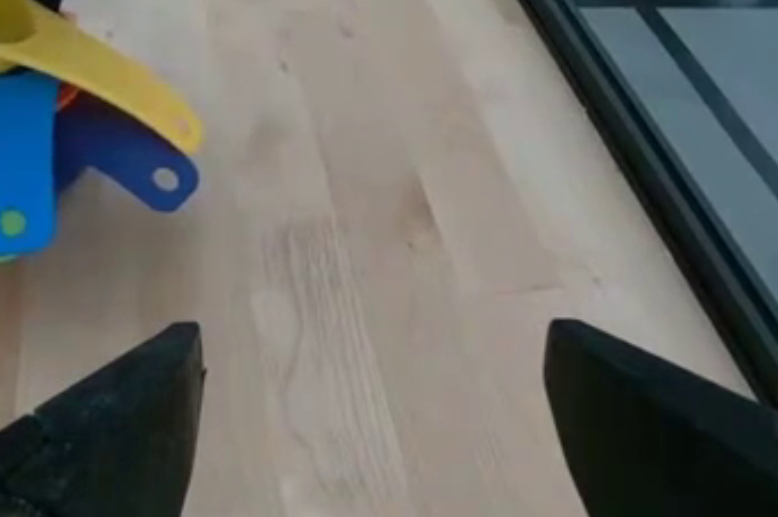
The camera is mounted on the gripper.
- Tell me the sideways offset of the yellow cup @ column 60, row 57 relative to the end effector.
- left: 10.1cm
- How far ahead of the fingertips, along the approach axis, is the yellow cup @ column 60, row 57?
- 18.4cm
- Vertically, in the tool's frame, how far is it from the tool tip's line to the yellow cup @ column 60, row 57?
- up: 1.8cm
